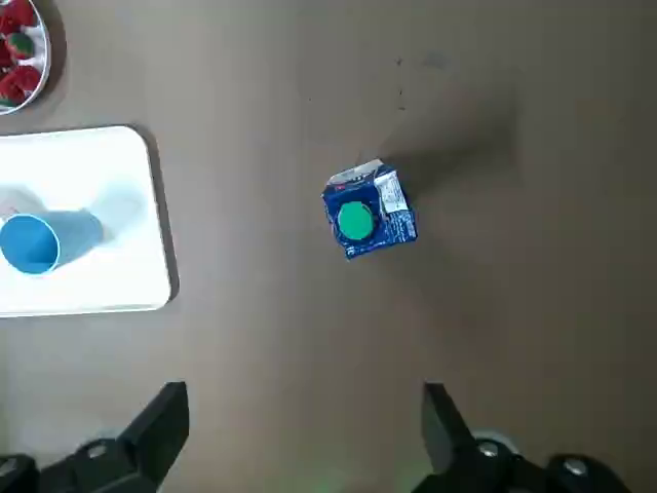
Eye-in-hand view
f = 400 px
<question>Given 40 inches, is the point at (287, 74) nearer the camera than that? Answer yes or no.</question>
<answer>yes</answer>
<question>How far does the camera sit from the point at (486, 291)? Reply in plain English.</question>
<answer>Roughly 22.2 inches.</answer>
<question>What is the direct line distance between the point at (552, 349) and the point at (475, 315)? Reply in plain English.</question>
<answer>4.9 inches</answer>
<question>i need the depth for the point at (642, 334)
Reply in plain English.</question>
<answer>The depth is 22.1 inches.</answer>
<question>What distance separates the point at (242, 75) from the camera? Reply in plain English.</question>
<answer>I'd say 20.6 inches.</answer>
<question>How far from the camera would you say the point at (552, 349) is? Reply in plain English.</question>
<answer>22.7 inches or so.</answer>
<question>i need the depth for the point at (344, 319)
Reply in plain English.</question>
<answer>Its depth is about 23.2 inches.</answer>
